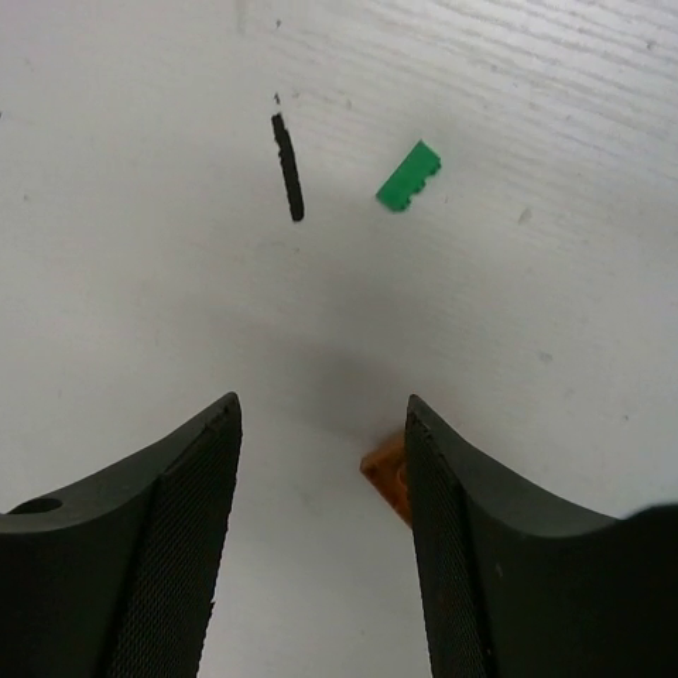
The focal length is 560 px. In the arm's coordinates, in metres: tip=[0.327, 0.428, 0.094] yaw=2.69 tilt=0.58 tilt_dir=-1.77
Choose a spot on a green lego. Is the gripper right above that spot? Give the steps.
Green lego: at (421, 163)
Where the gripper would land: (359, 328)
Offset right in the image ≈ 0.022 m
Offset up in the image ≈ 0.063 m
Image right, in the arm's axes = (cos(yaw), sin(yaw)) = (cos(2.69), sin(2.69)) = (-0.900, 0.436)
Image up, in the arm's axes = (-sin(yaw), cos(yaw)) = (-0.436, -0.900)
Move = offset right × image right + offset up × image up = 0.022 × (-0.900, 0.436) + 0.063 × (-0.436, -0.900) = (-0.047, -0.047) m
New position = tip + move = (0.327, 0.428) + (-0.047, -0.047) = (0.280, 0.381) m
Distance to move = √((-0.047)² + (-0.047)²) = 0.066 m
Lined up (within 0.02 m)? 0.066 ≥ 0.02, so no
